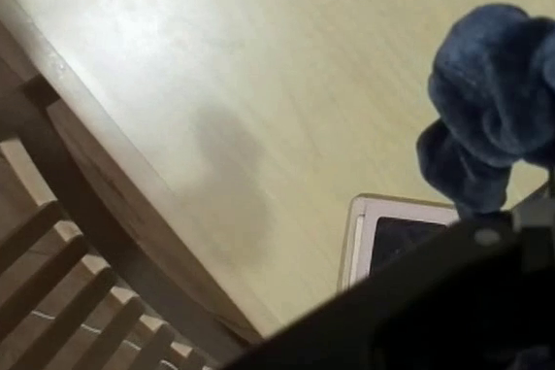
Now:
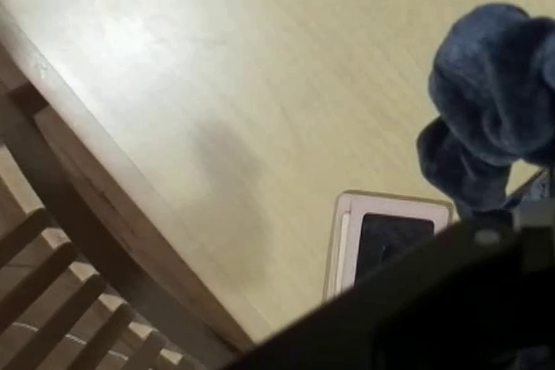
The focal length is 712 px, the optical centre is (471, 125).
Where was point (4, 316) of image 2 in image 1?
[18, 307]
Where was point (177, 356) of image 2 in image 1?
[186, 349]
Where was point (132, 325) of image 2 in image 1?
[143, 318]
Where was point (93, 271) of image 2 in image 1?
[104, 264]
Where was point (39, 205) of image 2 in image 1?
[51, 198]
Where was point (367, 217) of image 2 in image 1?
[381, 220]
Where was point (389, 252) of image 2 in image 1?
[398, 254]
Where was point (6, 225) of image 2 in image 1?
[18, 215]
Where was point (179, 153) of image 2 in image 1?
[195, 154]
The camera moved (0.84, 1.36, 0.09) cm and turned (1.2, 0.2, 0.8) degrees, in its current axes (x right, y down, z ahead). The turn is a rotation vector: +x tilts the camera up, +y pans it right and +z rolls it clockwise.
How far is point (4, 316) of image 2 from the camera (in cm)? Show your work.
Match in image 1: (18, 307)
Lens distortion: small
Without the rotation = (18, 307) rotated by (-1.2, -0.2, -0.8) degrees = (15, 330)
Shift in y = 330 - 316 = 14 px
Pixels from centre = 330 - 125 = 205 px
Depth = (focal length * move down - pixels from centre * move ahead) / shift = (712 * 1.36 - 205 * 0.09) / 14 = (968.32 - 18.45) / 14 = 949.87 / 14 = 67.8 cm
